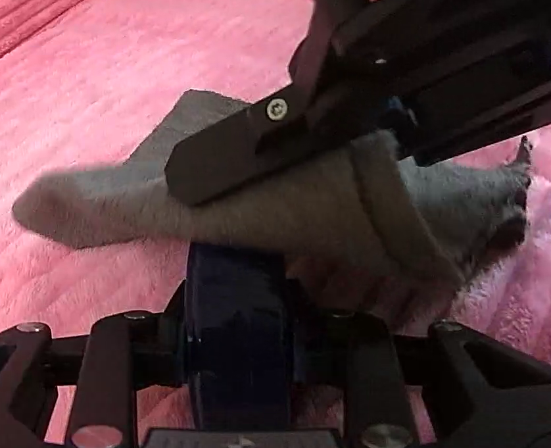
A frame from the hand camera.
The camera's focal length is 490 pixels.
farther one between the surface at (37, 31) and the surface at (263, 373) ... surface at (37, 31)
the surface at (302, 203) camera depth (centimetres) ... 11.9
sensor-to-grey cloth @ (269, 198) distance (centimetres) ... 12.0
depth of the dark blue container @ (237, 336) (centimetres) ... 10.4
